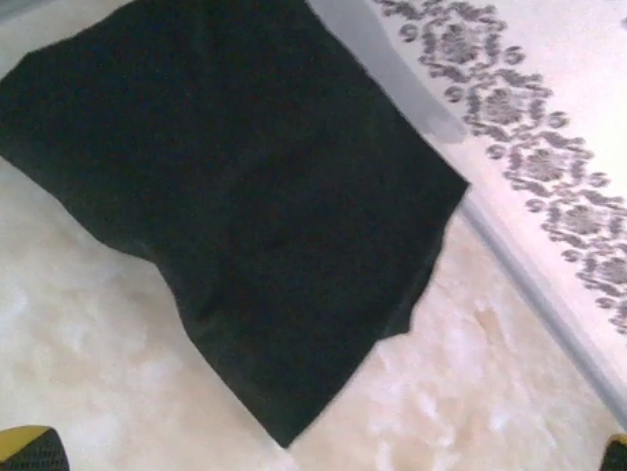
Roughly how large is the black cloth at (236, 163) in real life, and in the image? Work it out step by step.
Real size ~ 24.4 cm
Edge pixels: (100, 22), (401, 333)
Apparent size = sqrt((401 - 100)**2 + (333 - 22)**2) = 433 px
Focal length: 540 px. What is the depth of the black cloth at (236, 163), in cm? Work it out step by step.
Depth = focal length * real size / apparent size = 540 * 24.4 / 433 = 30.4 cm
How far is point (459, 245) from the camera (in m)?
0.450
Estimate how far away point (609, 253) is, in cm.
45.5
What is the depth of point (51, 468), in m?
0.091
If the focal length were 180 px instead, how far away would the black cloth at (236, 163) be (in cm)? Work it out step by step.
Depth = focal length * real size / apparent size = 180 * 24.4 / 433 = 10.1 cm
